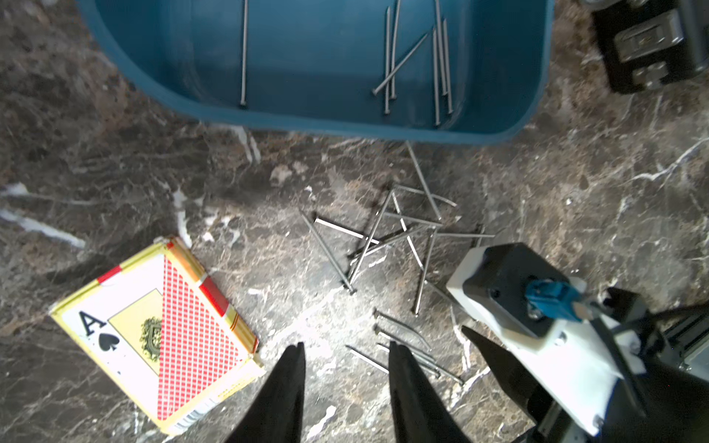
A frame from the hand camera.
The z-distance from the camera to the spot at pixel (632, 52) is 24.5cm.
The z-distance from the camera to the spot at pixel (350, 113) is 19.0cm.
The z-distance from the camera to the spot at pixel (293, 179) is 18.4cm.
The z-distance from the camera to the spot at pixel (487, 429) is 26.8cm.
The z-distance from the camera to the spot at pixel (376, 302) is 21.4cm.
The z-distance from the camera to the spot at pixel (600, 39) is 26.4cm.
